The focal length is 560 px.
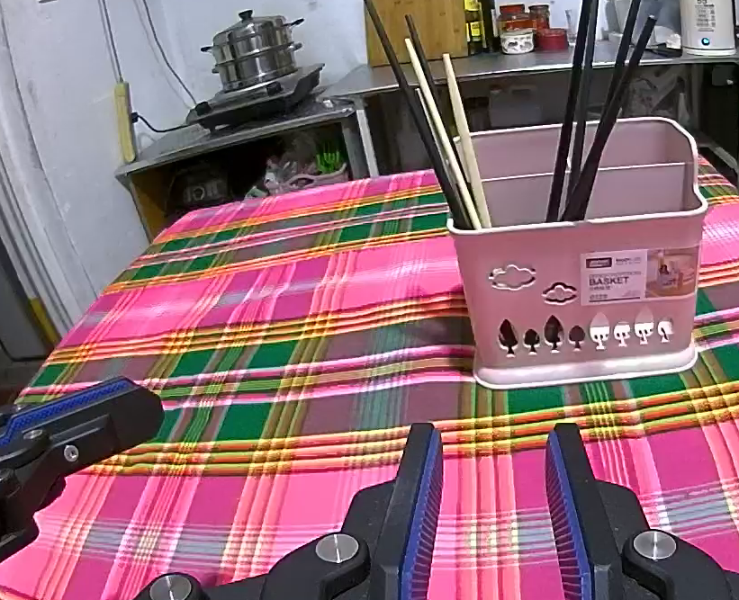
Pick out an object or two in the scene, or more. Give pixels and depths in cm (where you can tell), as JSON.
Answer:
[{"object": "dark chopsticks", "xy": [583, 105]}, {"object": "pale chopsticks", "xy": [463, 131], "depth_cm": 31.6}, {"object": "pink basket", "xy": [583, 285], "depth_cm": 29.9}]

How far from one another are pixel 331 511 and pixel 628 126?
1.010ft

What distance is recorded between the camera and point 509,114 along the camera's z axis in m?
1.606

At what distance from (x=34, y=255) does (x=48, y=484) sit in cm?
146.8

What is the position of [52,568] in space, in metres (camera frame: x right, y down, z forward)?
(-0.227, 0.176, 0.301)

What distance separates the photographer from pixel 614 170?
0.303m

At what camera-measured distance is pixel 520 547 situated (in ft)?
0.804

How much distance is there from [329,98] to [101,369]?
1.037 m

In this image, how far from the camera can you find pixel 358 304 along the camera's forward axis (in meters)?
0.475

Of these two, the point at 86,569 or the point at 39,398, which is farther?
the point at 39,398

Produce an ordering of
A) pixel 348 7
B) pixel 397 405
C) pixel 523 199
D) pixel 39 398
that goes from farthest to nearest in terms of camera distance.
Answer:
pixel 348 7, pixel 39 398, pixel 397 405, pixel 523 199

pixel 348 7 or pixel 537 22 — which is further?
pixel 348 7

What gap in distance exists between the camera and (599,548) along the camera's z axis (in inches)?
2.90

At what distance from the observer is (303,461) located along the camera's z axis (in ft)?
1.105

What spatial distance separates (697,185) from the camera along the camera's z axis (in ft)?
0.913

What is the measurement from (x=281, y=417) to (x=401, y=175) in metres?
0.459

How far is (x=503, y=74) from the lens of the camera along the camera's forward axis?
122.5 cm

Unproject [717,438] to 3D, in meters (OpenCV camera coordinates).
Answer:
(0.190, 0.079, 0.256)
